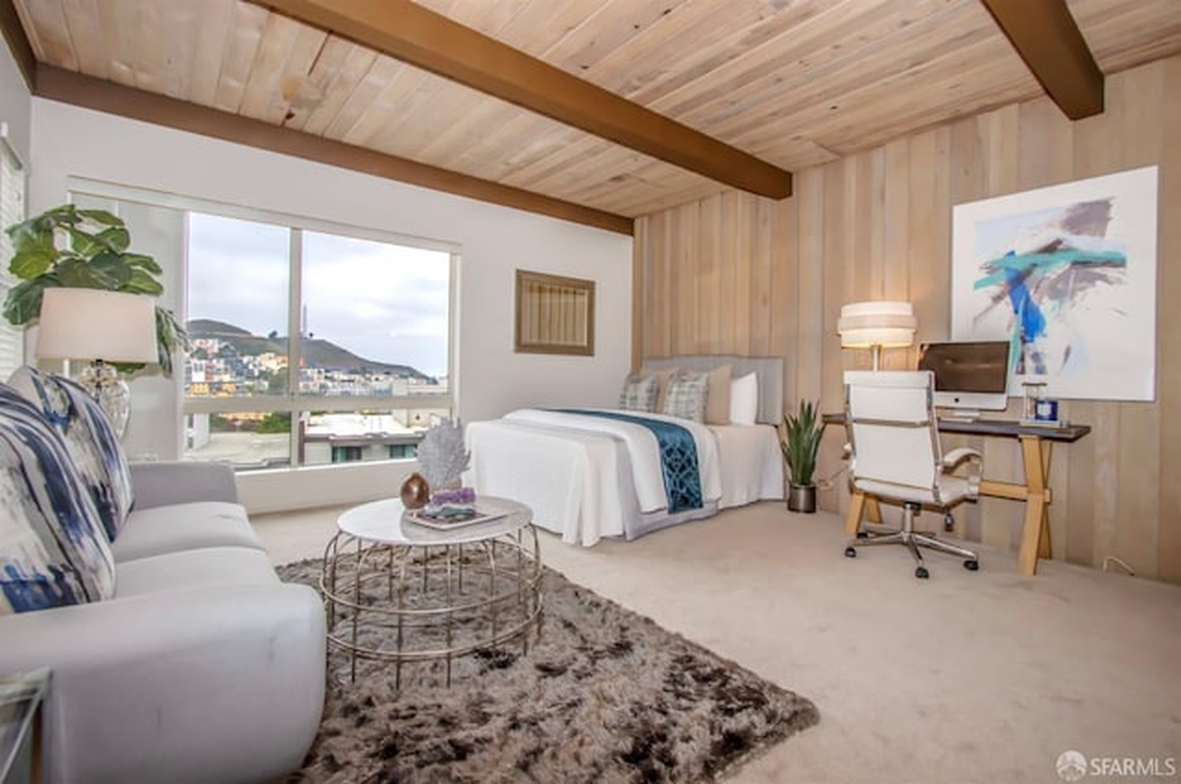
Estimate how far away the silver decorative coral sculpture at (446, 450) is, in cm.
219.1
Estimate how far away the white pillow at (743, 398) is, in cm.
448.0
